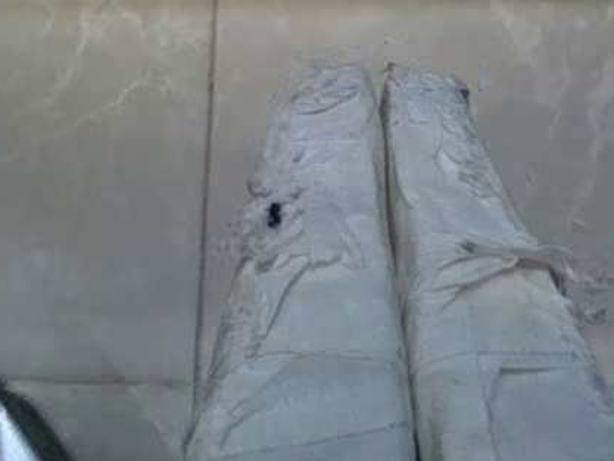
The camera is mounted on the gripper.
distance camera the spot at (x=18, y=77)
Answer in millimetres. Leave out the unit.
832
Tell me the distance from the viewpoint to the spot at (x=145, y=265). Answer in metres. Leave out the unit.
0.784
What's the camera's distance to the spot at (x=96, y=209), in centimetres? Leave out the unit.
79.8
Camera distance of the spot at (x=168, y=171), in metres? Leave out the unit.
0.805
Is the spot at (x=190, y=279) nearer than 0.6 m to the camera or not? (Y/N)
N
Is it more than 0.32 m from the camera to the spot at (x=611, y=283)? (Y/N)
Y
